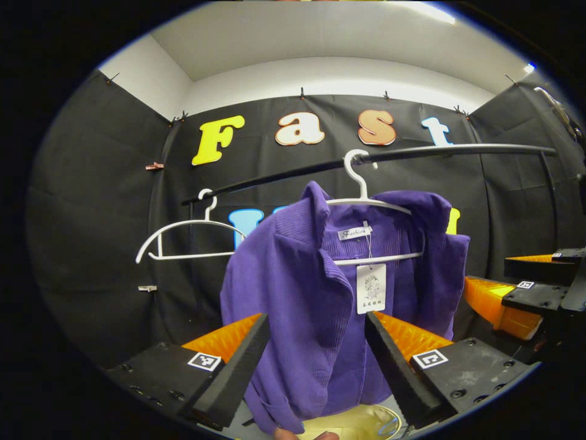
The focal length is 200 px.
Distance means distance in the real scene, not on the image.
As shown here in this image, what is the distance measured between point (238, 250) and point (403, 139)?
955 millimetres

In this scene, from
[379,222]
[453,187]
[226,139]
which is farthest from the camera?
[226,139]

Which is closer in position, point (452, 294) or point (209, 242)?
point (452, 294)

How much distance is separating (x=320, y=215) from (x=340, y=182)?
0.629 meters

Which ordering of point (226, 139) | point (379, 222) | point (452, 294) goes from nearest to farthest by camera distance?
point (452, 294) < point (379, 222) < point (226, 139)

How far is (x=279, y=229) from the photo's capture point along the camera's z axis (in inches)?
9.54

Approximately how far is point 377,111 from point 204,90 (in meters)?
1.276

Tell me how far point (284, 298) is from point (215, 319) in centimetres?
82.7

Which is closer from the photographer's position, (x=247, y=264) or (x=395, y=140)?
(x=247, y=264)

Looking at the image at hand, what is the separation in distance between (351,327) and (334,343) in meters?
0.055

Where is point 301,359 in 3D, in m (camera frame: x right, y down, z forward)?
(0.005, 0.241, 0.226)

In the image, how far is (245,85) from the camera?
101.0cm

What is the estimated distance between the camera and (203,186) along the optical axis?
0.882 meters

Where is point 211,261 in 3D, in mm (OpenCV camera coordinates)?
(-381, 216, 831)

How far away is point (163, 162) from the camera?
928mm

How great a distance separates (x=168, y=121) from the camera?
3.095 feet

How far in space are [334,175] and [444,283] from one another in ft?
2.248

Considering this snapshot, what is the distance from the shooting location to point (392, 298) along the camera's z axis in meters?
0.280

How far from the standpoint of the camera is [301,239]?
0.232 metres

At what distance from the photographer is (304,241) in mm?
230

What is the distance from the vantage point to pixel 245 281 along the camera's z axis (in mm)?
232

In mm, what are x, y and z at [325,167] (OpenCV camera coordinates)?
(53, -103, 320)

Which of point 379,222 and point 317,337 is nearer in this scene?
point 317,337
